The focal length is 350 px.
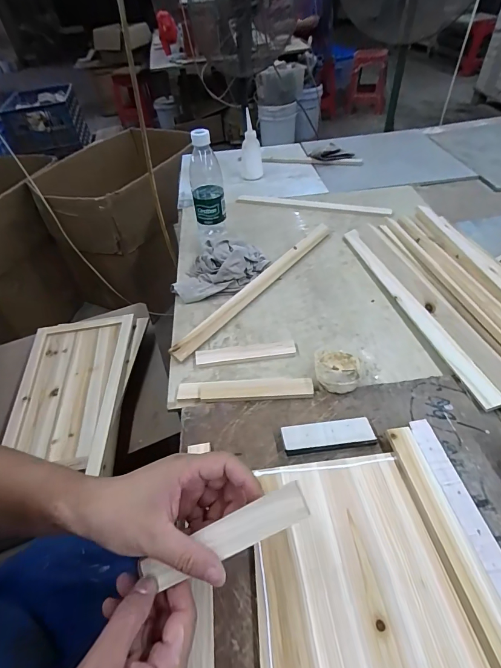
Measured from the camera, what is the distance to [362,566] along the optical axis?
343 mm

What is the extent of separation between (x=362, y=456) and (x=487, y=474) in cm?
14.1

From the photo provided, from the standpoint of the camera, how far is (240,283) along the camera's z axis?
2.145ft

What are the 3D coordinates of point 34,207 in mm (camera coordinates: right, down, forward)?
(-853, -500, 1379)

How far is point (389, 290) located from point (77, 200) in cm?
112.6

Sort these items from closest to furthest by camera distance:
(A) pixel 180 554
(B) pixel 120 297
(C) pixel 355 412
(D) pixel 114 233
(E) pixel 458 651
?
(A) pixel 180 554
(E) pixel 458 651
(C) pixel 355 412
(D) pixel 114 233
(B) pixel 120 297

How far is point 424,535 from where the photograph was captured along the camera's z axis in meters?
0.355

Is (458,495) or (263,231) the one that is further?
(263,231)

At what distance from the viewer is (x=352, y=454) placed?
0.426 meters

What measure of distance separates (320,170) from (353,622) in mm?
1010

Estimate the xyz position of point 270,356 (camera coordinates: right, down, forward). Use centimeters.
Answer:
(3.1, 3.5, 54.9)

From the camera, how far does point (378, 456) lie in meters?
0.417

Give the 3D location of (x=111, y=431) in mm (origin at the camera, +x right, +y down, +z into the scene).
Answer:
(-309, 216, 780)

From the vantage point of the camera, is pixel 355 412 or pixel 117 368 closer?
pixel 355 412

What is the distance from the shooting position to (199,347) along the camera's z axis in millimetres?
567

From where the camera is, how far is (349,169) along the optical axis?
3.302 feet

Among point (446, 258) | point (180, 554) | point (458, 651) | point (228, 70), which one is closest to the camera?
point (180, 554)

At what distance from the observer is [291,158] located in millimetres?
1058

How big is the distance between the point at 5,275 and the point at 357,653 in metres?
1.597

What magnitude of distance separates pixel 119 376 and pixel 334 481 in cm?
62.2

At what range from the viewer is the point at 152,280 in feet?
4.798

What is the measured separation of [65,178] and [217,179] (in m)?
1.074

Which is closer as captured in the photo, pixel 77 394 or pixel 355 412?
pixel 355 412
